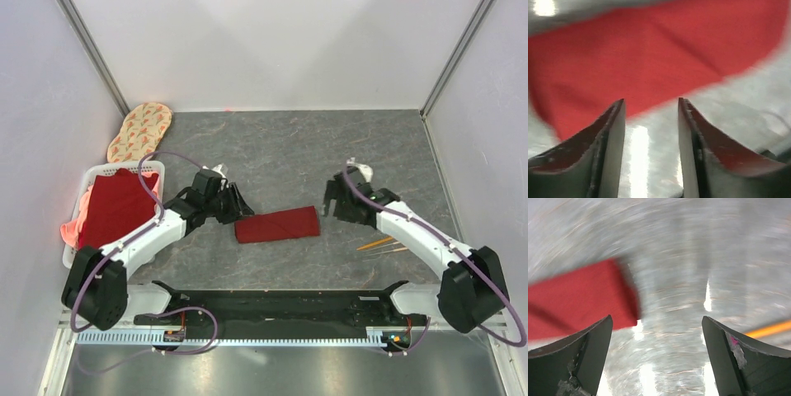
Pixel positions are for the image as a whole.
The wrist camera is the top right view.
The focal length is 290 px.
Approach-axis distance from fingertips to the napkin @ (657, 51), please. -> About 6.6 cm, forward only.
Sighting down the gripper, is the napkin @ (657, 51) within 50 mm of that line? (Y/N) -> Y
